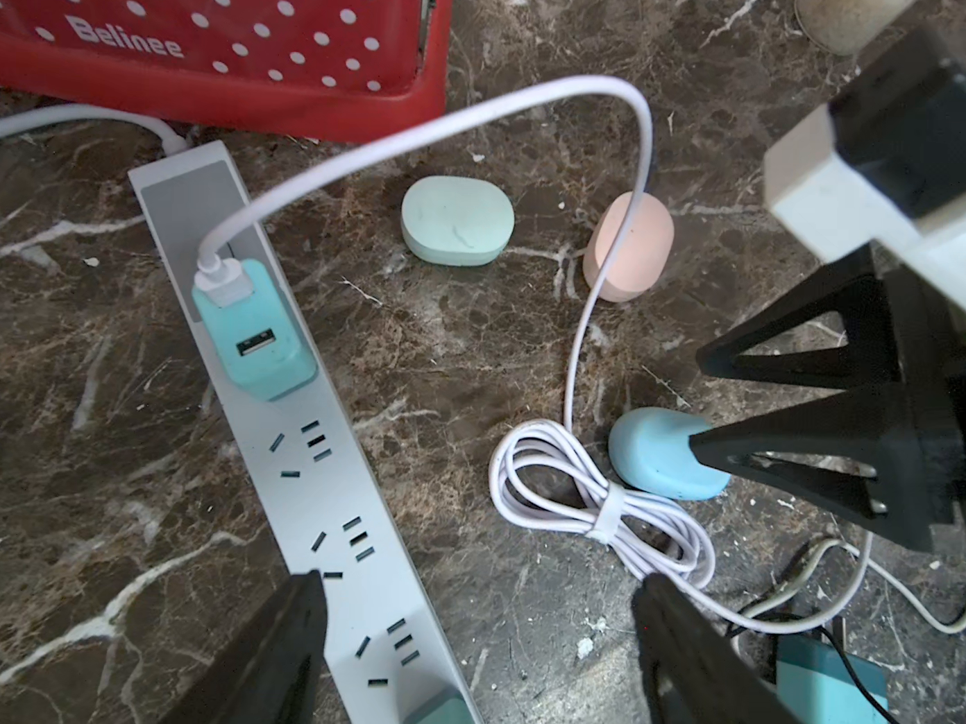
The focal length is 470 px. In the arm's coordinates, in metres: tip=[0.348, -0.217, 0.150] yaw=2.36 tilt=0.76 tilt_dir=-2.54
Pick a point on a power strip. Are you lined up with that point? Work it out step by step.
Power strip: at (387, 651)
Going straight down, the gripper lands at: (427, 527)
Error right in the picture ≈ -0.017 m
Error up in the picture ≈ -0.041 m
Picture right, in the arm's axes = (cos(yaw), sin(yaw)) = (cos(2.36), sin(2.36)) = (-0.710, 0.704)
Picture up, in the arm's axes = (-sin(yaw), cos(yaw)) = (-0.704, -0.710)
Move = error right · picture right + error up · picture up = -0.017 · (-0.710, 0.704) + (-0.041) · (-0.704, -0.710) = (0.041, 0.017) m
Target = tip + move = (0.348, -0.217) + (0.041, 0.017) = (0.389, -0.200) m
Length of the move = √(0.041² + 0.017²) = 0.044 m
Lined up (within 0.02 m)? 0.044 ≥ 0.02, so no
